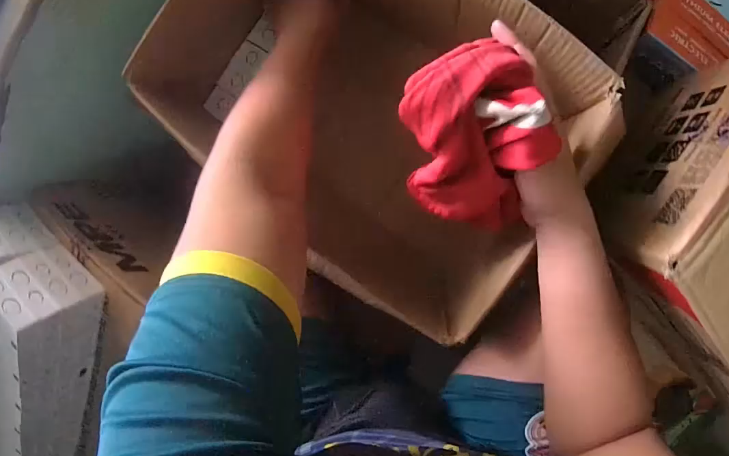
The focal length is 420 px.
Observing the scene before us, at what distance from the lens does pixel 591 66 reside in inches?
13.49

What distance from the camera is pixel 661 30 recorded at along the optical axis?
448 mm

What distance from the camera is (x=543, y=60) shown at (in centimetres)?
40.1

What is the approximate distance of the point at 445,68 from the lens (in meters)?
0.255

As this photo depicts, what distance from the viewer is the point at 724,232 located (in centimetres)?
23.6

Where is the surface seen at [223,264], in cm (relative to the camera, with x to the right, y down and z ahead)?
(-8.5, 2.3, 24.4)

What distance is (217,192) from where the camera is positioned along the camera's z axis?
0.289 meters

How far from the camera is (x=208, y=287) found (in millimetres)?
229

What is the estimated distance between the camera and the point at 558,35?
0.344 metres

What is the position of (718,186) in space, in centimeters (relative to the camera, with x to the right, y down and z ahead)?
(28.6, -2.5, 25.1)

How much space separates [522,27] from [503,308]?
32.4 centimetres

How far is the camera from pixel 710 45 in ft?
1.425

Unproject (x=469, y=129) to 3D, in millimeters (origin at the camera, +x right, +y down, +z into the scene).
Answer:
(70, -65, 268)
